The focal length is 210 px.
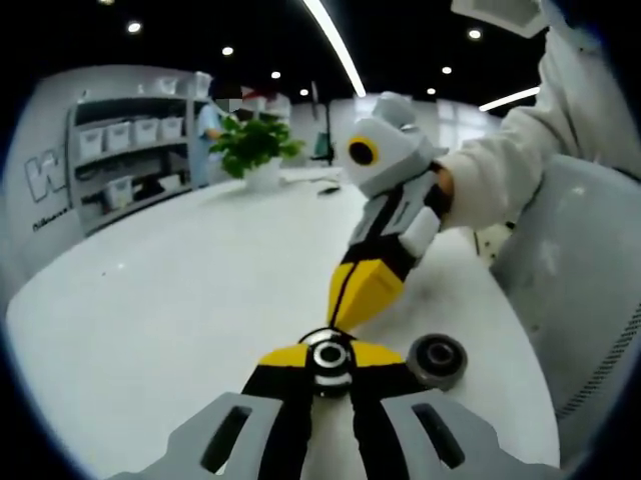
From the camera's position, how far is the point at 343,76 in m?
3.85

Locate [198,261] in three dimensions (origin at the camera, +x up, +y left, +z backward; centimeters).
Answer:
(-2.3, 18.4, -26.9)

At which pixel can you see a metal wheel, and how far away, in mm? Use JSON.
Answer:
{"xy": [331, 356], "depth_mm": 112}

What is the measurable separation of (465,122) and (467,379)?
5.84 m

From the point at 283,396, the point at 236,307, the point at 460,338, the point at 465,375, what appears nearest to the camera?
the point at 283,396

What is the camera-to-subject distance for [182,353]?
12.7cm

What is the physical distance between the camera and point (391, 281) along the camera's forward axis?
12.5cm

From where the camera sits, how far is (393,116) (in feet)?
0.48

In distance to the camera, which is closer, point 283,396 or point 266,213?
point 283,396

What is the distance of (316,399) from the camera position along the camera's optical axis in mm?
105

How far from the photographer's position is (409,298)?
0.19 meters

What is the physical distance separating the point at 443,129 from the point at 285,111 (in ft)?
12.22

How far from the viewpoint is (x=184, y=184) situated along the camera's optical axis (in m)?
2.07

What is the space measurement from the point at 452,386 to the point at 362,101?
561.0 cm

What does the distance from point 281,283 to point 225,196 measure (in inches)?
25.56

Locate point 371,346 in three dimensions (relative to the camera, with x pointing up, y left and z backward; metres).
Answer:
(-0.052, -0.023, -0.100)

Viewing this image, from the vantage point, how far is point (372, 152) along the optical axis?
0.16m

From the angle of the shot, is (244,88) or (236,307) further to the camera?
(244,88)
